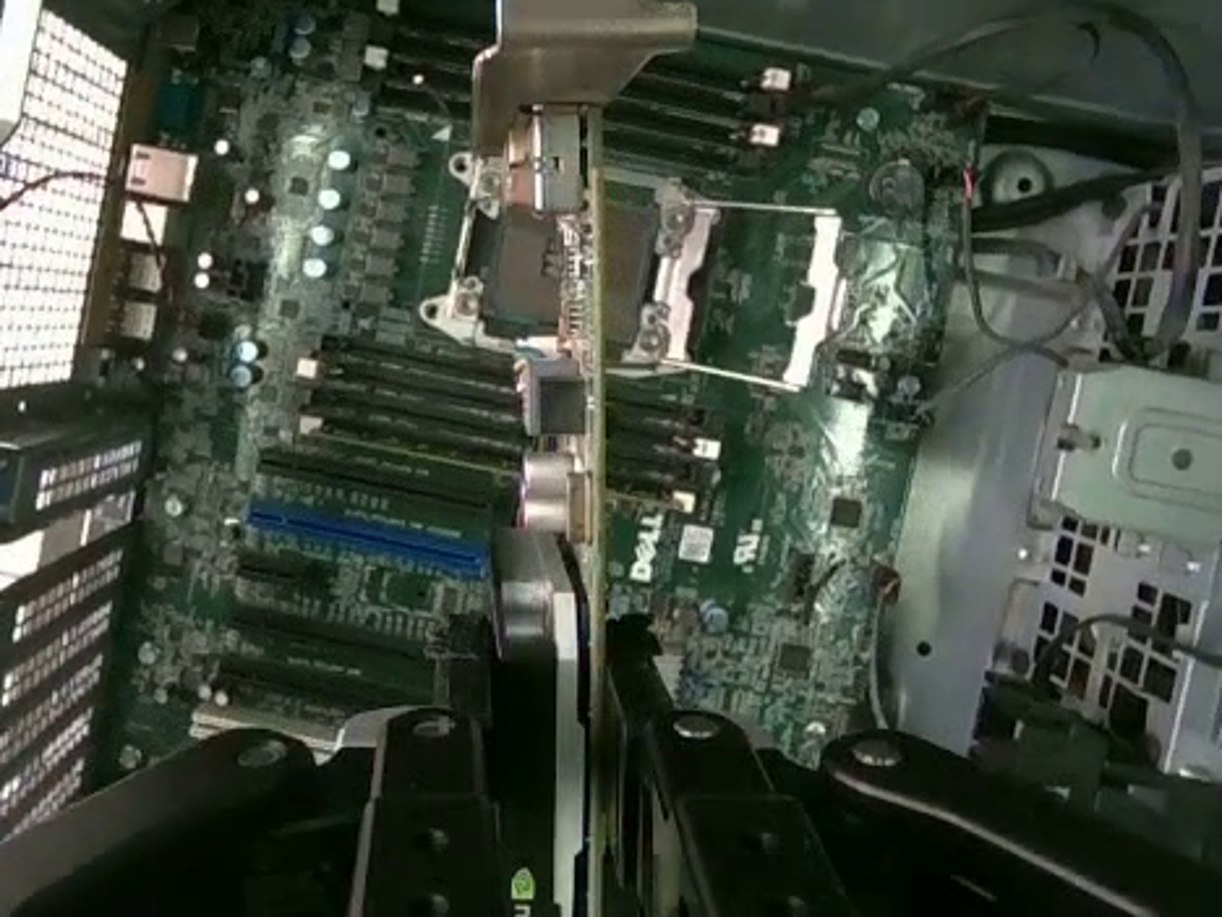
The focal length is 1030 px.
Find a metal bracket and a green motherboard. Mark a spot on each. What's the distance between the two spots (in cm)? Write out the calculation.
Metal bracket: pixel (1165, 455), depth ~ 30.7 cm
Green motherboard: pixel (330, 495), depth ~ 39.4 cm
Difference in the image plane ~ 26.6 cm
Depth difference = 39.4 - 30.7 = 8.7 cm
Straight-line distance = sqrt(difference in the image plane**2 + depth difference**2) = sqrt(26.6**2 + 8.7**2) = 28.0 cm
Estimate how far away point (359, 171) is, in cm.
39.1
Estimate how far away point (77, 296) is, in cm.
34.9
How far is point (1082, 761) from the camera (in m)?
0.315
